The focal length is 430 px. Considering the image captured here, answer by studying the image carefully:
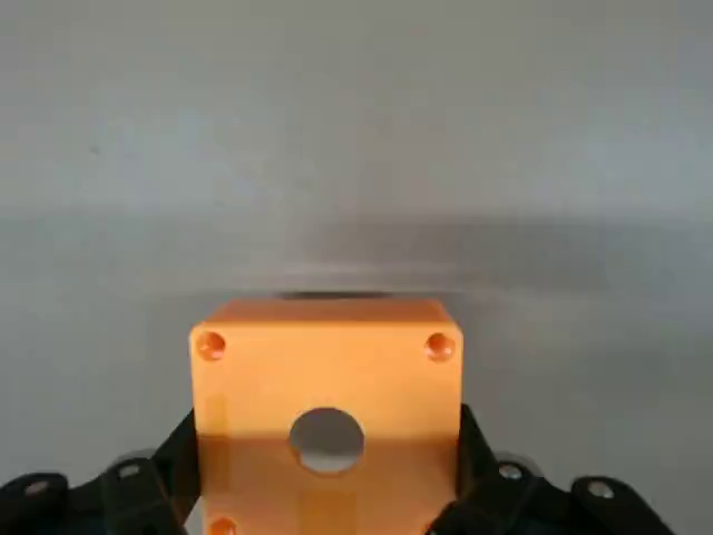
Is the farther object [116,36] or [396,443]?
[116,36]

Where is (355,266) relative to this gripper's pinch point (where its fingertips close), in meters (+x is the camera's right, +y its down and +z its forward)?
(0.007, -0.054, 0.030)

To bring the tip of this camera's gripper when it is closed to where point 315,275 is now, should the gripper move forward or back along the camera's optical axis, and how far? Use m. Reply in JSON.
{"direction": "forward", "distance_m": 0.031}

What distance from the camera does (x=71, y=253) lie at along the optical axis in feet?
0.617

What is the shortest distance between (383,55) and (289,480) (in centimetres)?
15.8

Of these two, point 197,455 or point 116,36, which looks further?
point 116,36

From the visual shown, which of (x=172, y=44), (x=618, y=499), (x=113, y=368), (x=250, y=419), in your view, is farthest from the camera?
(x=113, y=368)

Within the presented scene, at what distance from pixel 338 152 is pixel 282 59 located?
43 millimetres

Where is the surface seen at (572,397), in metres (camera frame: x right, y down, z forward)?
(0.095, 0.055, 0.192)

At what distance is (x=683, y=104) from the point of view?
0.173 m

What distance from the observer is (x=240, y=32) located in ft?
0.567

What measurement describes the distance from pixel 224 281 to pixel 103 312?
0.058 metres

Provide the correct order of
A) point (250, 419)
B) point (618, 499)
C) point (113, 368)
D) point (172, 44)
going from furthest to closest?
point (113, 368), point (172, 44), point (250, 419), point (618, 499)

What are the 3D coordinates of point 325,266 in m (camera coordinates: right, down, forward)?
(-0.014, -0.003, 0.186)

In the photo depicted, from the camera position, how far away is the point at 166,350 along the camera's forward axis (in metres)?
0.193

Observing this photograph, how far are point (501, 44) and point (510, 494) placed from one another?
162mm

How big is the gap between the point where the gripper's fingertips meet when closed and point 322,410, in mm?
39

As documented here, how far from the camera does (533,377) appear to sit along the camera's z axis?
19.1cm

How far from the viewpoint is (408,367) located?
12.0cm

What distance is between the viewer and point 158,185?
0.183 m

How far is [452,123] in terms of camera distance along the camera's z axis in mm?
176

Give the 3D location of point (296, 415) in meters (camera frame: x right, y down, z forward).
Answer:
(-0.017, 0.040, 0.121)

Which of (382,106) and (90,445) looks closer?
(382,106)

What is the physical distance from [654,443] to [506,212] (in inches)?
4.97

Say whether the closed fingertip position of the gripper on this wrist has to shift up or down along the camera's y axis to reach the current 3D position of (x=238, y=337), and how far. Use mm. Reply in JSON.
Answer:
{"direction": "up", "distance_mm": 33}

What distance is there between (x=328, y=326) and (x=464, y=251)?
0.285 ft

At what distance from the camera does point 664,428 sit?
0.193 metres
